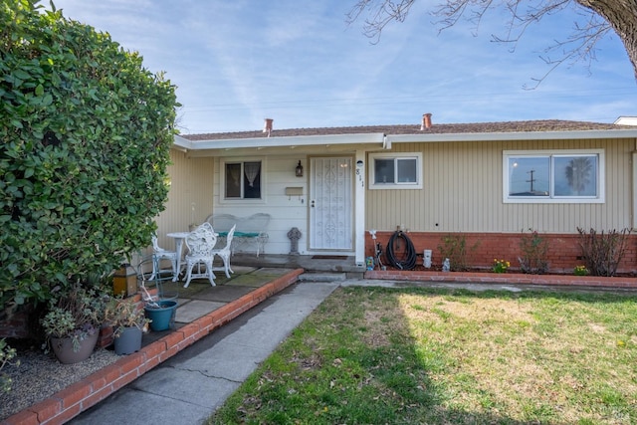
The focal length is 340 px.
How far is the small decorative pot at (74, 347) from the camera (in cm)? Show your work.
Opposite edges: (50, 344), (98, 336)
True span ≈ 36.3 cm
Span in pixels = √((98 − 50)² + (344 − 336)²) = 49 px
Distance from the camera = focal length × true span / span in pixels = 340 × 36.3 / 49 = 251.9 cm
